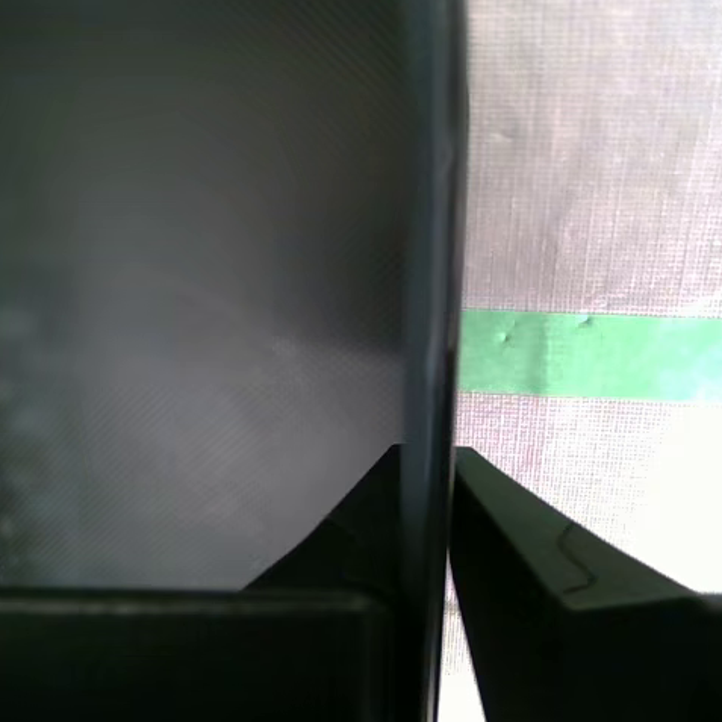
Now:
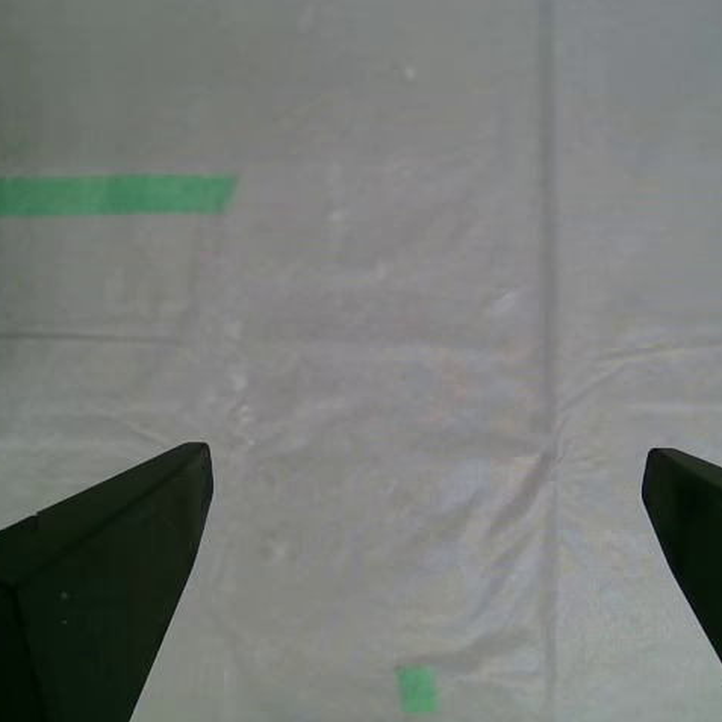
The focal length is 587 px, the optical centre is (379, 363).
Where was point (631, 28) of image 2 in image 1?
out of view
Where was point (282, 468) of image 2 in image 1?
out of view
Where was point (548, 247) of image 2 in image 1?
out of view
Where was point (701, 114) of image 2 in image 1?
out of view
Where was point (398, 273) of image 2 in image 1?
out of view
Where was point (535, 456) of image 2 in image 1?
out of view
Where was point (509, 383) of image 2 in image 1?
out of view
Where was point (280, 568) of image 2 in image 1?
out of view
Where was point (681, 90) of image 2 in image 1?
out of view
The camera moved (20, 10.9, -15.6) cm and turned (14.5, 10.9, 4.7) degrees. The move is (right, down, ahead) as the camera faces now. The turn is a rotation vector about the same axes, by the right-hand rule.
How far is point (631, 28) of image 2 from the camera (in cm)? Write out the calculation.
In image 1: out of view, so can't triangulate
Depth by eye ~ 30.3 cm
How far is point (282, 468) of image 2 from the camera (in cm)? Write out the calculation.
In image 1: out of view, so can't triangulate
Depth by eye ~ 30.3 cm
